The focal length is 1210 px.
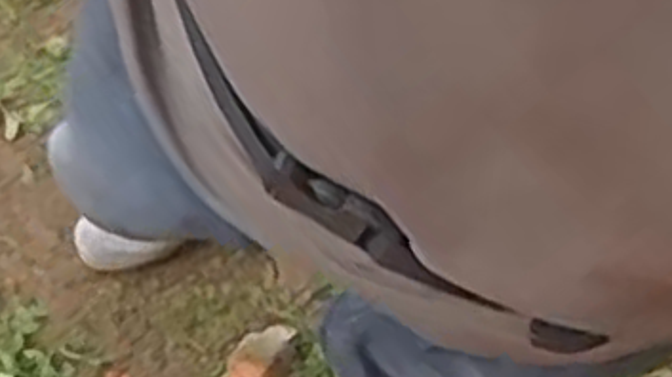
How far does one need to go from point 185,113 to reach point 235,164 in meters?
0.040

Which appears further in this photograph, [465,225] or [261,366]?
[261,366]

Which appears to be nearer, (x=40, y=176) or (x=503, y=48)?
(x=503, y=48)

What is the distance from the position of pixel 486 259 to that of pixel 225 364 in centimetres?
109.7

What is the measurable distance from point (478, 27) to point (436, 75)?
31mm

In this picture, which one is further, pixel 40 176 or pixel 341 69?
pixel 40 176

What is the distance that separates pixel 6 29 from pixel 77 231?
0.311 m

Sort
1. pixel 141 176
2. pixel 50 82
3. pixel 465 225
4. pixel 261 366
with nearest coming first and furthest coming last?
pixel 465 225 → pixel 141 176 → pixel 261 366 → pixel 50 82

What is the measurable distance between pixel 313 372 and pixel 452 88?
3.839 feet

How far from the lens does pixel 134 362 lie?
1.481 metres

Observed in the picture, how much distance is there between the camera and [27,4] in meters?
1.609

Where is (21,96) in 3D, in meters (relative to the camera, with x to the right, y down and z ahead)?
(-0.416, -0.123, 1.582)

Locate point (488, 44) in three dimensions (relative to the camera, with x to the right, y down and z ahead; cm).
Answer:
(4.1, -3.9, 33.7)

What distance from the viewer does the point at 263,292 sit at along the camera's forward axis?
1505 mm

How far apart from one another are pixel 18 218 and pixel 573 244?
4.112ft

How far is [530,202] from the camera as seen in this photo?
1.267 ft

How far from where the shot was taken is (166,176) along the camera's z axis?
72.7 cm

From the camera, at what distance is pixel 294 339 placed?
4.863 feet

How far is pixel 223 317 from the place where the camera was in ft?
4.911

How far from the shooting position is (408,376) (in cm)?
124.8

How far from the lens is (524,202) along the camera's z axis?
1.272 ft

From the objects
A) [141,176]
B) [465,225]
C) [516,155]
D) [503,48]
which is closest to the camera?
[503,48]

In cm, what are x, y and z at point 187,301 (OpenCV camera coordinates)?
(-18.6, 14.2, 150.5)
